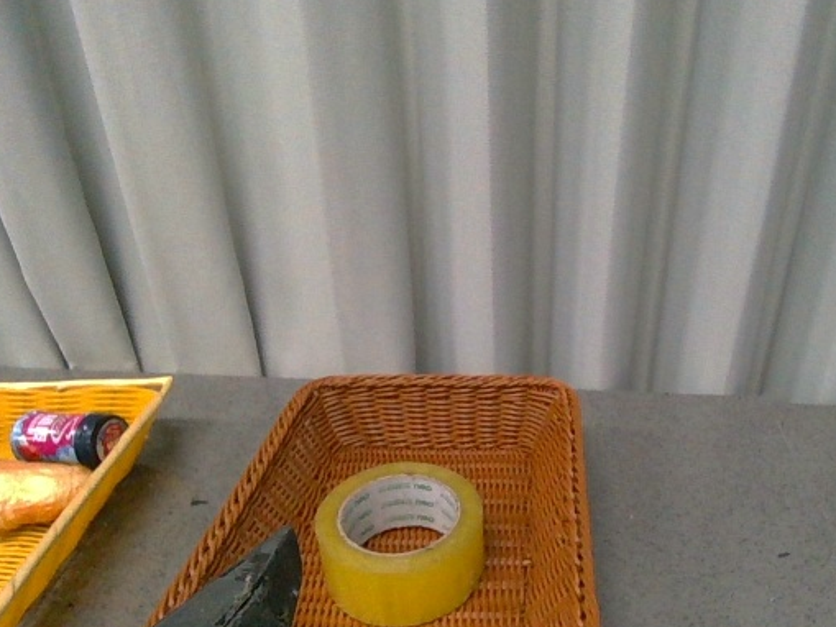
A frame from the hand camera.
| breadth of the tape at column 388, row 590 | 102 mm. |
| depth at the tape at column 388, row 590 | 396 mm. |
